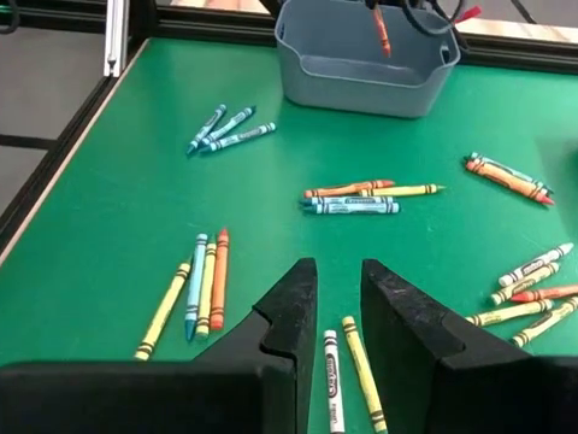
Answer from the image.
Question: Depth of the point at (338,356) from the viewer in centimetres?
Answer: 27.2 centimeters

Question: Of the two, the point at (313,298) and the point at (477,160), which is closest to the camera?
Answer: the point at (313,298)

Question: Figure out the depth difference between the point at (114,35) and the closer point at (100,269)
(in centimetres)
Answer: 18.6 centimeters

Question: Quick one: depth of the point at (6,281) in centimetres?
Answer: 30.2 centimeters

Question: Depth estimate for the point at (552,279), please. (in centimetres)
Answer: 32.1 centimeters

